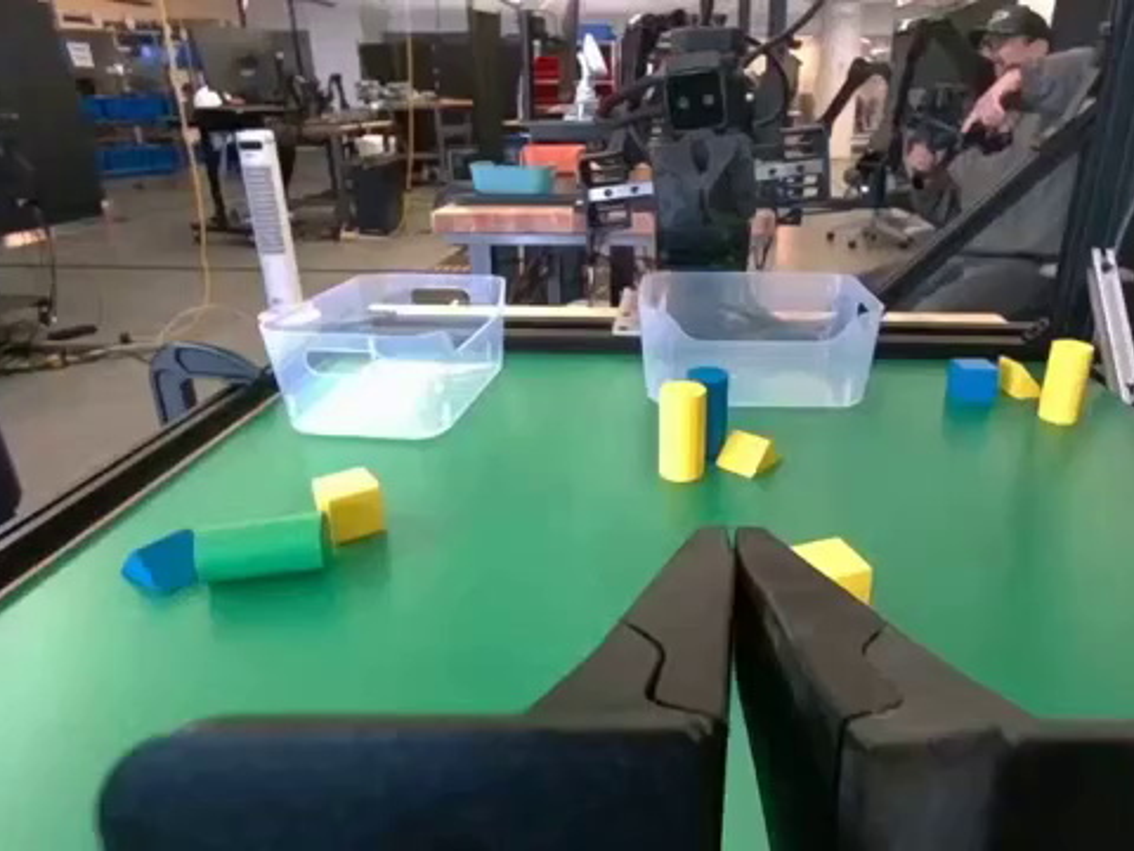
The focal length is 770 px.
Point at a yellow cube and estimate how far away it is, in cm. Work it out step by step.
Position in the image: (348, 497)
Edge pixels: (341, 471), (358, 538)
Size in pixels = sqrt((358 - 341)^2 + (538 - 471)^2) = 69 px
Physical size ≈ 4.1 cm
Distance = focal length * physical size / size in pixels = 770 * 4.1 / 69 = 45.8 cm
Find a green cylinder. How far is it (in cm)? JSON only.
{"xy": [265, 547], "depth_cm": 40.1}
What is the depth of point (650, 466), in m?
0.533
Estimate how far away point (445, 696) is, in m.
0.333
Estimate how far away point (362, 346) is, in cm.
53.9
